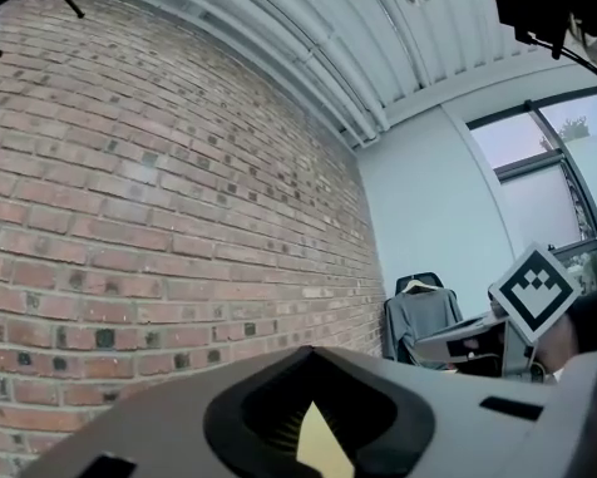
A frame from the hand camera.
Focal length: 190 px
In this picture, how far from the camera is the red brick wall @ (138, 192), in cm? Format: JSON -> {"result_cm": 40.7}
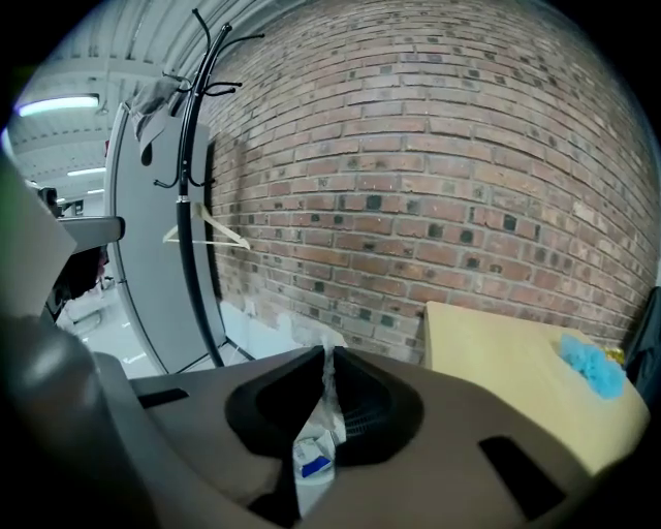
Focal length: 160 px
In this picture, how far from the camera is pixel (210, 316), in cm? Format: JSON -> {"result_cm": 89.4}
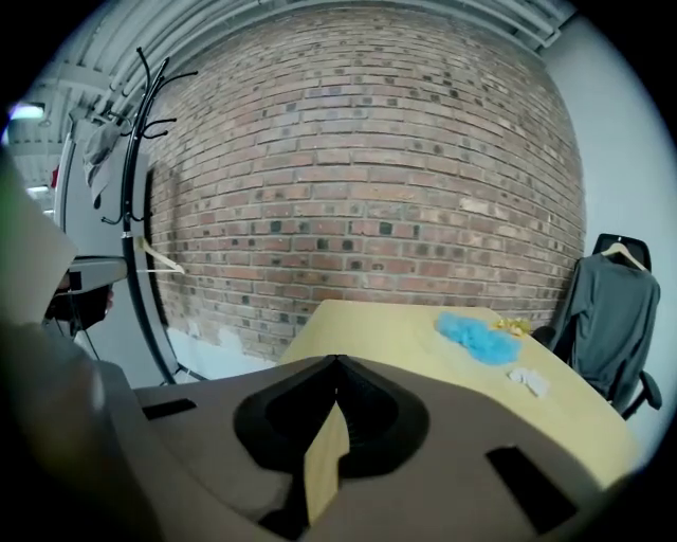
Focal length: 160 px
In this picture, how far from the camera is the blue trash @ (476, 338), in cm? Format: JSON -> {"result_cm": 24.7}
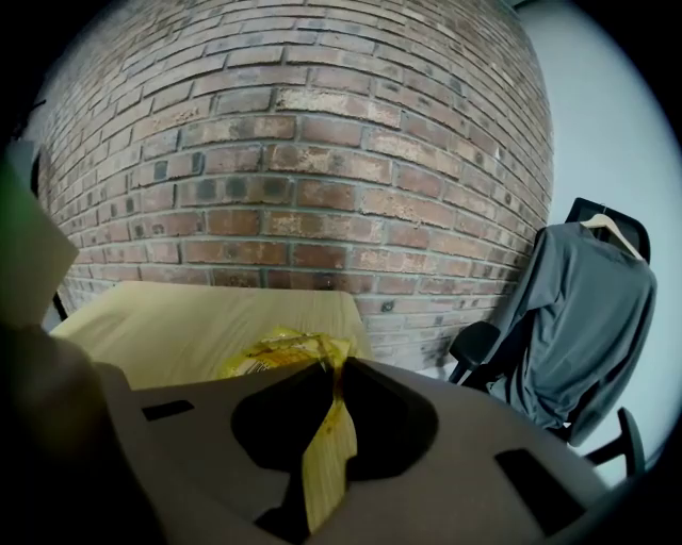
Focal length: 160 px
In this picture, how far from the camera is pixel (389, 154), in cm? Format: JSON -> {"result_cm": 25.5}
